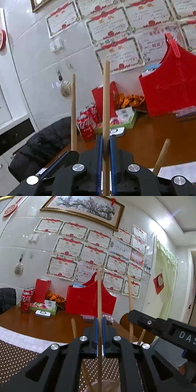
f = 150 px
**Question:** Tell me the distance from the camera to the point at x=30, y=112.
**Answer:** 1.316m.

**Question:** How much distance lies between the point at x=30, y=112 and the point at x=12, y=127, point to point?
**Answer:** 0.246m.

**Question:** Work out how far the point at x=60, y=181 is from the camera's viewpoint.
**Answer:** 0.065m.

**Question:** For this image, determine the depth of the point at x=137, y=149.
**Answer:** 0.468m.

